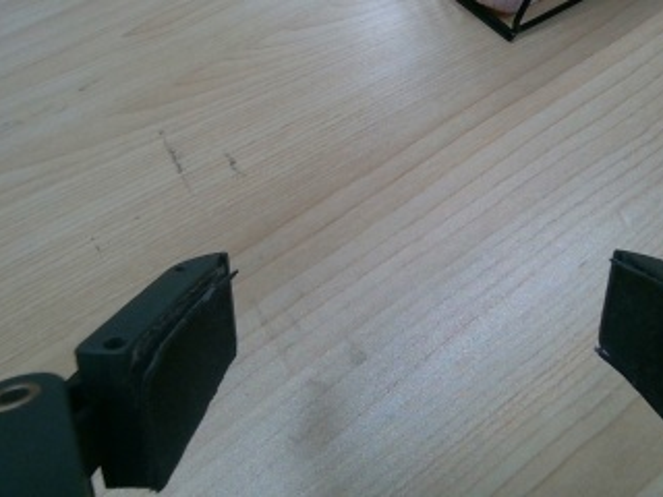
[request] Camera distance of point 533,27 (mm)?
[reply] Around 214 mm
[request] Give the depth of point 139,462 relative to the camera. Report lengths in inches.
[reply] Around 2.8 in
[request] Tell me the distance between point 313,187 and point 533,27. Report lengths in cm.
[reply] Around 13.9 cm
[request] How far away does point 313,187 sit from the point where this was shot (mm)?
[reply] Around 189 mm
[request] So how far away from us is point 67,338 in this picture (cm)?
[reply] Around 17.4 cm
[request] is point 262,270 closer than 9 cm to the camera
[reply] Nope
